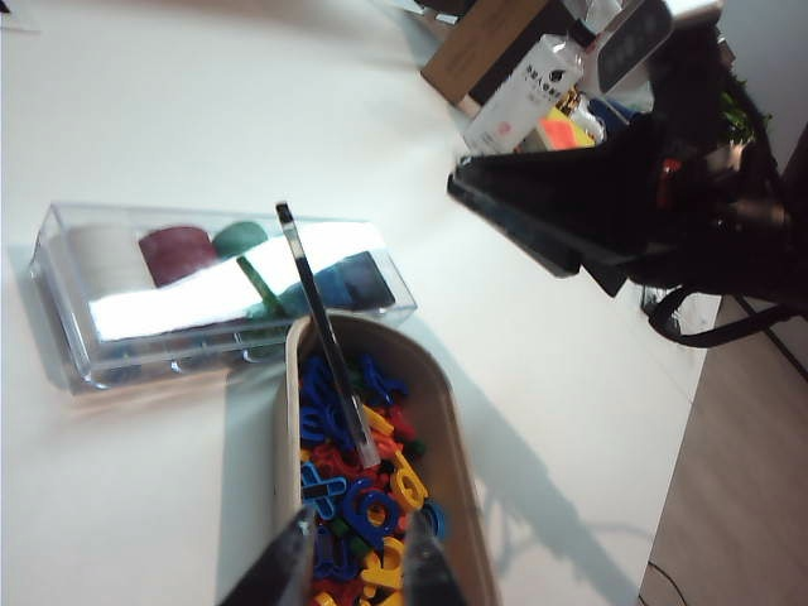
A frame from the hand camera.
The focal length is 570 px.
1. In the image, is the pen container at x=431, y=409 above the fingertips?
yes
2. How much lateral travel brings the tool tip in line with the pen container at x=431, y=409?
right 1.7 centimetres
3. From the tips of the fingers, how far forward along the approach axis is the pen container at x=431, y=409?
20.8 centimetres
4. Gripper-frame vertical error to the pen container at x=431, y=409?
down 14.4 centimetres
